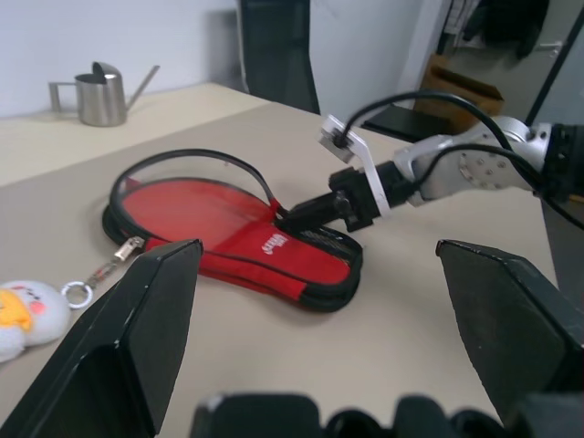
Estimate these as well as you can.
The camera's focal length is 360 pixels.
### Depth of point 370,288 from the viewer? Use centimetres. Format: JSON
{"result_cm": 35.0}

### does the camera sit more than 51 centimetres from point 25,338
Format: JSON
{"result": false}

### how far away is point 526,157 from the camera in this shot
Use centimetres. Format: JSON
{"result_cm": 29.0}

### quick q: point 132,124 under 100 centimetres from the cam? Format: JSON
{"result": true}

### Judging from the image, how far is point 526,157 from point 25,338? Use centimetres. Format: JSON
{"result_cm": 39.2}

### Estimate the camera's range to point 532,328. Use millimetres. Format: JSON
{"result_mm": 65}

